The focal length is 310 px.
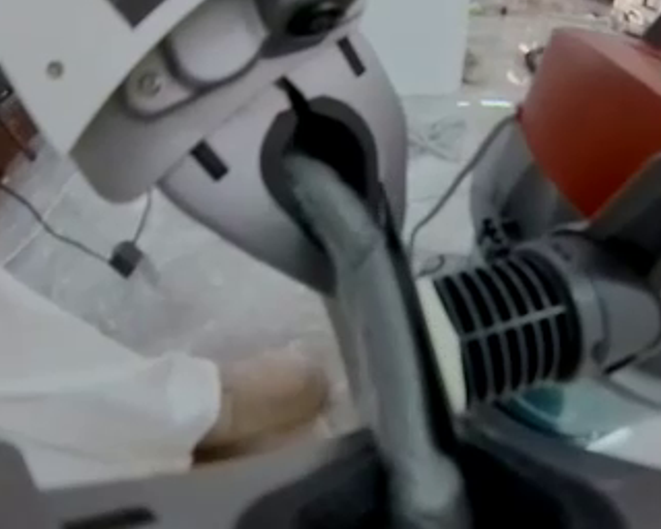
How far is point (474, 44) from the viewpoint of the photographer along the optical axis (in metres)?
1.172

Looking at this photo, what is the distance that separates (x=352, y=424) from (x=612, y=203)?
0.454 meters

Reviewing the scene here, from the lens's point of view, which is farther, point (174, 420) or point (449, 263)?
point (449, 263)

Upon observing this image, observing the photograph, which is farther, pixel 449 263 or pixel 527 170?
pixel 449 263

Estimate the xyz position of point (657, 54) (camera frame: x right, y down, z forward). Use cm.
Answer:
(18.3, -13.6, 9.6)

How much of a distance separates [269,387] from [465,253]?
411mm

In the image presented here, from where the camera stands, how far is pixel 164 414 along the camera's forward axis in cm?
36.9

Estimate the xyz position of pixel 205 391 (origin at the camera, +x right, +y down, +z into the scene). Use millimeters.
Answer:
(-168, 160, 399)

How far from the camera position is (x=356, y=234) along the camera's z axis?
0.108 meters

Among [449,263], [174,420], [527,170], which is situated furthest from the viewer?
[449,263]

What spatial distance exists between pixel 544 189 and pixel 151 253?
0.819 m

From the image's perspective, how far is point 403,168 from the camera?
0.137 m

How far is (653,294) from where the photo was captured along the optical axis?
6.8cm

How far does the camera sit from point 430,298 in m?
0.099

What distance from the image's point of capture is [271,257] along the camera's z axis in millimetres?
122

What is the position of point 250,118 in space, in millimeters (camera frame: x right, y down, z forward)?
(-28, -47, 101)

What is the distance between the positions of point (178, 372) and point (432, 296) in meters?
0.400

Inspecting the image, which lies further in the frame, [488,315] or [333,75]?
[333,75]

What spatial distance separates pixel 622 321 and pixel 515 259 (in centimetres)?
4.5

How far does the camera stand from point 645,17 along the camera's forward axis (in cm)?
106.1

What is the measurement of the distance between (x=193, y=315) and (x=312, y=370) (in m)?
0.298

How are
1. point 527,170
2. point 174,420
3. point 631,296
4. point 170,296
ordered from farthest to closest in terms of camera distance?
point 170,296, point 174,420, point 527,170, point 631,296

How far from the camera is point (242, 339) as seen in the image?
0.564 metres
